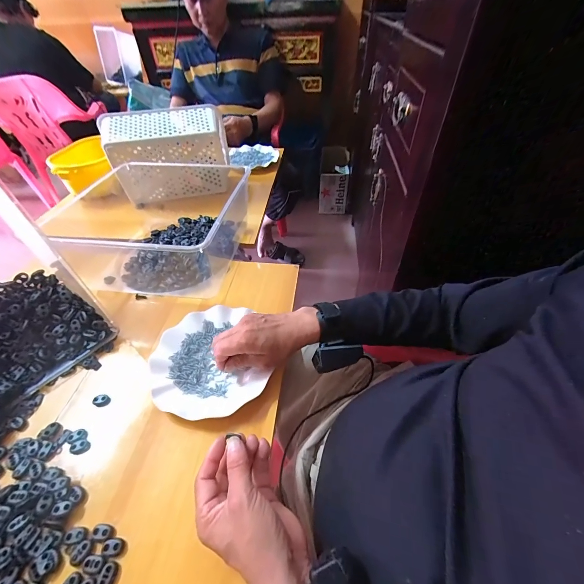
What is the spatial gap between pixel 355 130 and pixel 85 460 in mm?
1525

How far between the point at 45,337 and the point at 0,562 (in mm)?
272

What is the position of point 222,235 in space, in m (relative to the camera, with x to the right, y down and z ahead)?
(-0.156, -0.126, 0.638)

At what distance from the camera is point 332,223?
63.69 inches

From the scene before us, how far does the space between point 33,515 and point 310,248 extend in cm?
136.0

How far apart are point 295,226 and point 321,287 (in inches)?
17.89

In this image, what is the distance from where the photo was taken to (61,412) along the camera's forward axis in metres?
0.398

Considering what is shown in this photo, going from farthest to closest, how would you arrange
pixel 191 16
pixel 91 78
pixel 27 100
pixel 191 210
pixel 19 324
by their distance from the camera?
pixel 91 78, pixel 27 100, pixel 191 16, pixel 191 210, pixel 19 324

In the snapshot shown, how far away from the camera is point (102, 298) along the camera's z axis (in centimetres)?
55.1

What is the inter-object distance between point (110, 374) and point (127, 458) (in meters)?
0.137

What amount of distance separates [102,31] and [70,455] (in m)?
2.527

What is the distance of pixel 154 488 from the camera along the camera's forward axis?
33.5cm

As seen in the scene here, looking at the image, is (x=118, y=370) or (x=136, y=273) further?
(x=136, y=273)

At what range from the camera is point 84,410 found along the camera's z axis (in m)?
0.397

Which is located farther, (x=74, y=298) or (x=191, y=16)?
(x=191, y=16)

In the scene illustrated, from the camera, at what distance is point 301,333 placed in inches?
15.33

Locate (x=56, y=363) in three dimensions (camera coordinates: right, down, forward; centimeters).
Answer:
(-36.0, 10.9, 43.4)

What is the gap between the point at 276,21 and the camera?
47.63 inches

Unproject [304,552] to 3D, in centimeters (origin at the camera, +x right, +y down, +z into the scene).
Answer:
(1.2, 23.5, 25.6)

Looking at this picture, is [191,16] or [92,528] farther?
[191,16]

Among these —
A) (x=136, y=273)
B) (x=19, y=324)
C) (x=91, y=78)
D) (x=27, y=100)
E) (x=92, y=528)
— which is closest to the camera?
(x=92, y=528)

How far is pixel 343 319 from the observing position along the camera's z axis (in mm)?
400

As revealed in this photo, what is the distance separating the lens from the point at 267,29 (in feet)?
3.974
